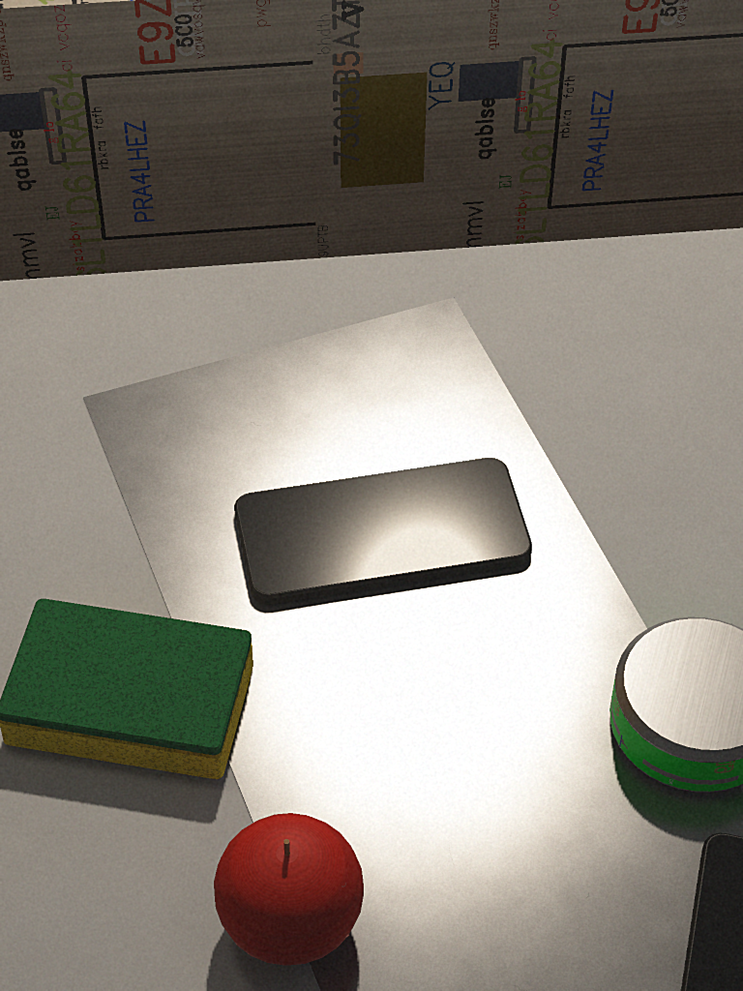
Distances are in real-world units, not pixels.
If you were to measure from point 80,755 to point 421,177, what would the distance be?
0.502 metres

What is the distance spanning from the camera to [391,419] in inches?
44.87

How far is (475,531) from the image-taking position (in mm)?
1077

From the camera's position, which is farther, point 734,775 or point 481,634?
point 481,634

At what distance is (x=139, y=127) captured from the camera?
4.156 ft

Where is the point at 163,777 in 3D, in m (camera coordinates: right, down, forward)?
(-0.101, 0.137, 0.989)

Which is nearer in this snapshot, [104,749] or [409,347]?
[104,749]

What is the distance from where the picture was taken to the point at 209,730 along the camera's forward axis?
0.972 m

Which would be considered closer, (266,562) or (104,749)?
(104,749)

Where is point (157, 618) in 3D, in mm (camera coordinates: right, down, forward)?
(-107, 61, 1014)

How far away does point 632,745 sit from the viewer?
3.220ft

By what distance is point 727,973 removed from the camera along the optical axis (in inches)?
35.99

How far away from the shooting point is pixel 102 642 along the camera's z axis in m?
1.005

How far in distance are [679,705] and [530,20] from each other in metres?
0.472

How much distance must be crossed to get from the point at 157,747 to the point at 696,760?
0.256 meters

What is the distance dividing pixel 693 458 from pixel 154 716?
1.123 ft

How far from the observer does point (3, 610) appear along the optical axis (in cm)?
105.3

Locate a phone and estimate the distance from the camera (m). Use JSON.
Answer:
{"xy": [381, 530], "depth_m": 1.077}
